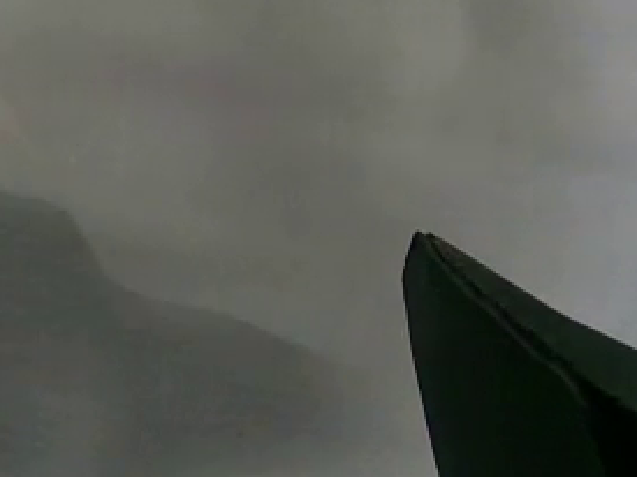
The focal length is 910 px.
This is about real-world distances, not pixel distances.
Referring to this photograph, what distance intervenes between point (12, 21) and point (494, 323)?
4.47 inches

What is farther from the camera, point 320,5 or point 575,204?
point 575,204

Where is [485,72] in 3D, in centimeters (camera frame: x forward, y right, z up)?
(19.9, 3.5, 3.6)

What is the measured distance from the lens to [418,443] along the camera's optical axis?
232 millimetres

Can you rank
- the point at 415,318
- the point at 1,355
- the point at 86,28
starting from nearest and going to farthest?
the point at 415,318 → the point at 86,28 → the point at 1,355

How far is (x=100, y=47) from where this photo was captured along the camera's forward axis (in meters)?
0.177

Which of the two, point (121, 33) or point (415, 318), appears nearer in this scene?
point (415, 318)

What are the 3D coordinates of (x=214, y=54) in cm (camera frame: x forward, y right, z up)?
(18.3, -2.2, 3.8)

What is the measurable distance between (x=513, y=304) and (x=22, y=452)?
138mm

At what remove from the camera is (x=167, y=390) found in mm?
211

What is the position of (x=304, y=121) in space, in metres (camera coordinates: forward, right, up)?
(0.193, -0.003, 0.025)

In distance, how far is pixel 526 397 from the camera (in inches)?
4.03

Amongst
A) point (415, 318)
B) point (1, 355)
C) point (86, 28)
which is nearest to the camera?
point (415, 318)

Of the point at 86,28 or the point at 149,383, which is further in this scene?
the point at 149,383

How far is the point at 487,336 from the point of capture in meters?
0.114

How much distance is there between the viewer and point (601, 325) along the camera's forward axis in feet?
0.755

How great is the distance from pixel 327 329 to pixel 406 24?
7.2 cm

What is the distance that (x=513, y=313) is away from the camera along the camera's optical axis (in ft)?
0.367

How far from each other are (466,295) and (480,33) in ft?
0.294

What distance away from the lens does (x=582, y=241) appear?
220 mm

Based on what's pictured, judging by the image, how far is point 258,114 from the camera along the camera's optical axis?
191mm

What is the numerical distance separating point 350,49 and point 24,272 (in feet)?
0.278

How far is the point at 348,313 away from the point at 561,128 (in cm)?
6.3
